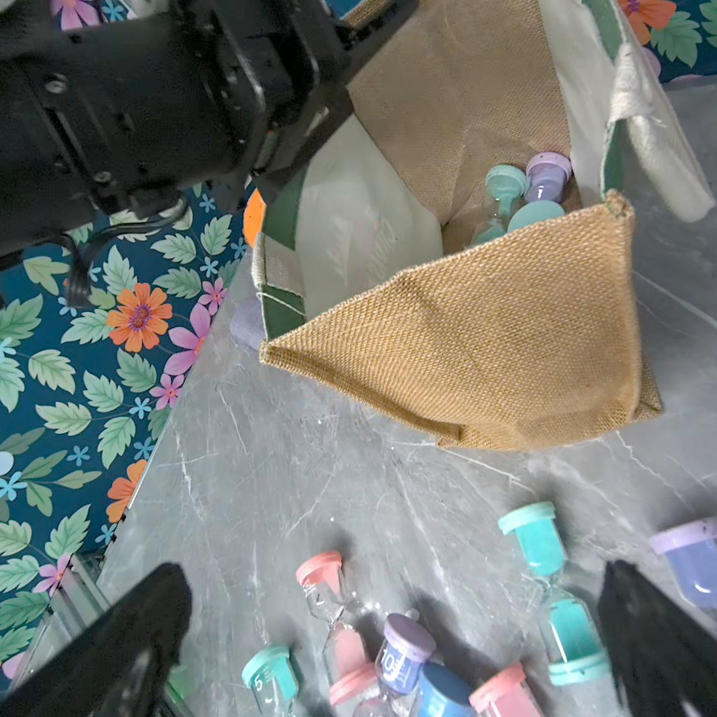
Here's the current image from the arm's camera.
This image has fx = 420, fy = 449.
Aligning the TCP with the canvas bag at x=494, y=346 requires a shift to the right.
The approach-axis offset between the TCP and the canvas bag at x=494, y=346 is 147 millimetres.
